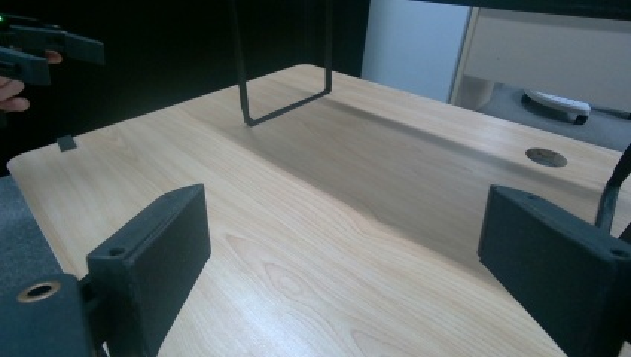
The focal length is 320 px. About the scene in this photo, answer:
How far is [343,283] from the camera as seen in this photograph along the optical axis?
0.338 metres

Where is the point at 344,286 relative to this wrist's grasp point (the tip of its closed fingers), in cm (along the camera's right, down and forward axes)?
(2.1, 10.4, 22.2)

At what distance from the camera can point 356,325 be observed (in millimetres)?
300

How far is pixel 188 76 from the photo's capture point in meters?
1.317

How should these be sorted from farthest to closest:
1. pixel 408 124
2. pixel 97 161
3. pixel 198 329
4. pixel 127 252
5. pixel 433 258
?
pixel 408 124 > pixel 97 161 > pixel 433 258 > pixel 198 329 > pixel 127 252

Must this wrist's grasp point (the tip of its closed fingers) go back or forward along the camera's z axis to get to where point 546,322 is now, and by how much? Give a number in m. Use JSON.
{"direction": "back", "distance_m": 0.036}

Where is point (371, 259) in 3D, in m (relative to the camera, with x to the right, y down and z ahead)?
(0.063, 0.090, 0.363)

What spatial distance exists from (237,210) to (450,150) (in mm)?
368

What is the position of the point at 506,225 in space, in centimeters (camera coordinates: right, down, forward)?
(5.2, 1.2, 8.8)

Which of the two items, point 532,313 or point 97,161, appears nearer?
point 532,313

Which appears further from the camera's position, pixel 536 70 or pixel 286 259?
pixel 536 70

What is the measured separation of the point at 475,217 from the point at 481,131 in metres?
0.264

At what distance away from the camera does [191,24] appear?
4.075 feet

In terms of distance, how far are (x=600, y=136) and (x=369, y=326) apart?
83.06 inches

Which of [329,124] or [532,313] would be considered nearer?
[532,313]

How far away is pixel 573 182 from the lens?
474 millimetres

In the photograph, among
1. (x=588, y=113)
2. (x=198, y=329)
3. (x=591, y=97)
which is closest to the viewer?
(x=198, y=329)

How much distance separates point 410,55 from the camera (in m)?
1.803

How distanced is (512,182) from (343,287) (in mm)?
319

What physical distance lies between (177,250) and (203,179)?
1.446 feet

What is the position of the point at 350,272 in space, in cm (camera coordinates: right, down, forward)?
(3.8, 10.0, 34.8)

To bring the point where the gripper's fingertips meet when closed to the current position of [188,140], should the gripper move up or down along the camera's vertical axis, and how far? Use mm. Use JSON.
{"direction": "up", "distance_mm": 79}

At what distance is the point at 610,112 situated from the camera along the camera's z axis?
1.959m

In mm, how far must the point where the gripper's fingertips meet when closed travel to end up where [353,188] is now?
364

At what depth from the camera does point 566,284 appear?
0.071 m

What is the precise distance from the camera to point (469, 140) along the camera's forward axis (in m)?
0.584

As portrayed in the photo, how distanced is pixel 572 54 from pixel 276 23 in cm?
124.7
